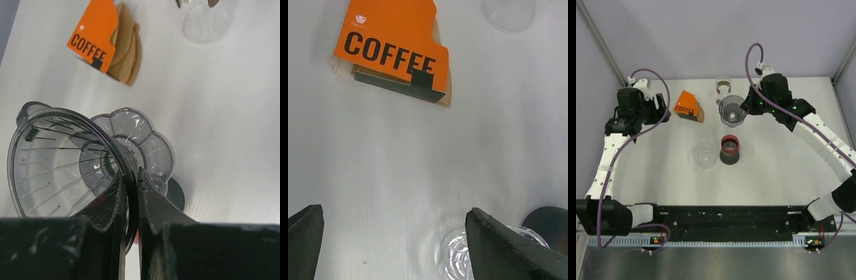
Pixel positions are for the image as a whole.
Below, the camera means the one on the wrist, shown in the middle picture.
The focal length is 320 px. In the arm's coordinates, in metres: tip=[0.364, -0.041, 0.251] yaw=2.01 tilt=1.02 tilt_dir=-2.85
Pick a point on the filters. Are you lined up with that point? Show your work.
Filters: pixel (391, 46)
Spot straight below the gripper: (351, 216)
Gap right in the picture ≈ 0.033 m
Gap up in the picture ≈ 0.181 m
Picture right, in the arm's axes = (cos(yaw), sin(yaw)) = (cos(2.01), sin(2.01)) = (-0.425, 0.905)
Picture up, in the arm's axes = (-sin(yaw), cos(yaw)) = (-0.905, -0.425)
Move = gap right × picture right + gap up × picture up = 0.033 × (-0.425, 0.905) + 0.181 × (-0.905, -0.425) = (-0.178, -0.047) m
Target = tip + move = (0.364, -0.041) + (-0.178, -0.047) = (0.186, -0.088) m
Length of the move = √((-0.178)² + (-0.047)²) = 0.184 m
Lined up (within 0.02 m)? 0.184 ≥ 0.02, so no
